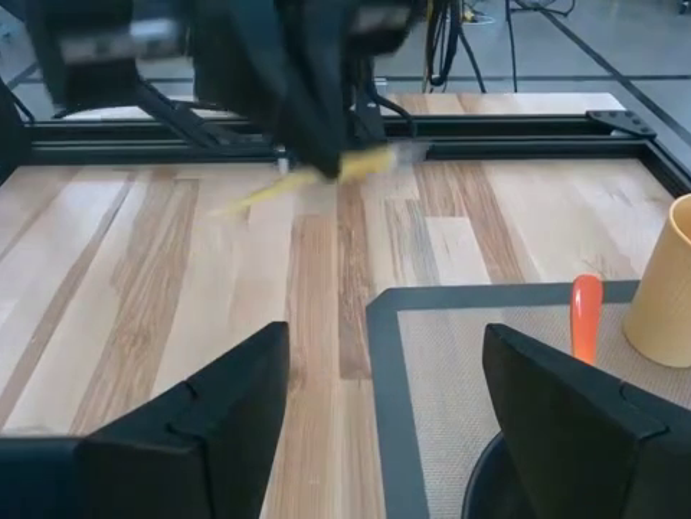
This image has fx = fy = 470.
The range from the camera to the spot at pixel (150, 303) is 37.9 centimetres.
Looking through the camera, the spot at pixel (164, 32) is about 19.2 centimetres away.
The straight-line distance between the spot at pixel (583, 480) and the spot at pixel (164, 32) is 20.8 centimetres.
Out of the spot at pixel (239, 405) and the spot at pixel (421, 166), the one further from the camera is the spot at pixel (421, 166).
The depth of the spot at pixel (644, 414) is 6.4 centimetres.
